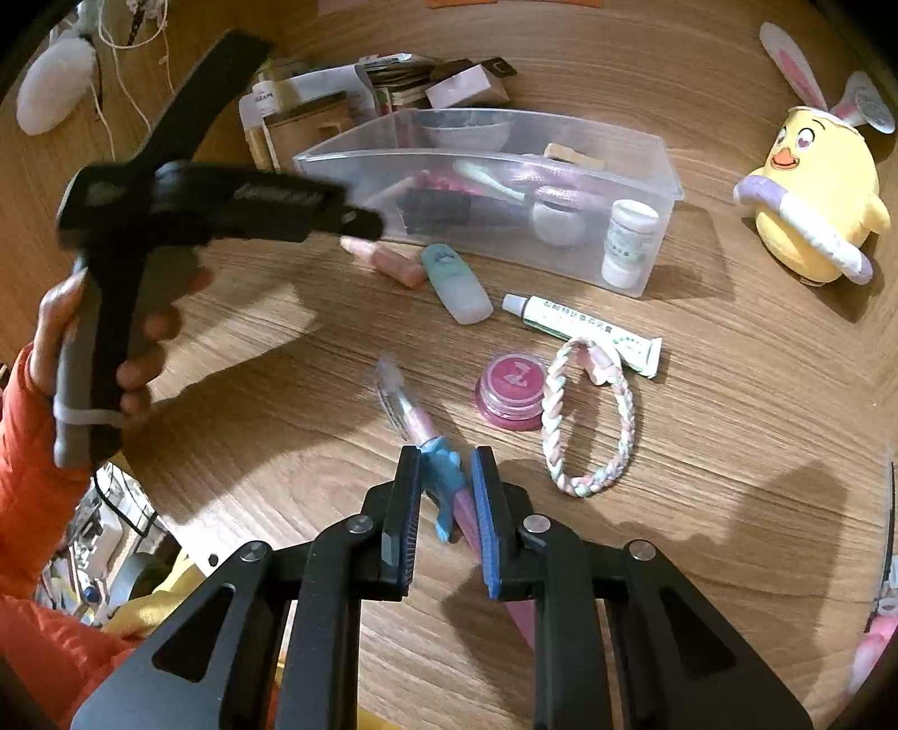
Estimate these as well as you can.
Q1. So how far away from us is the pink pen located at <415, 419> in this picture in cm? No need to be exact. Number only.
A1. 14

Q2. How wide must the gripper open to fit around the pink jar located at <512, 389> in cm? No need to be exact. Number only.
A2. 3

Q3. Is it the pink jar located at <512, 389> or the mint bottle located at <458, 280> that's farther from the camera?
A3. mint bottle

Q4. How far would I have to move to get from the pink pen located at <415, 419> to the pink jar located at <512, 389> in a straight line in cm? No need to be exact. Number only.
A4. 4

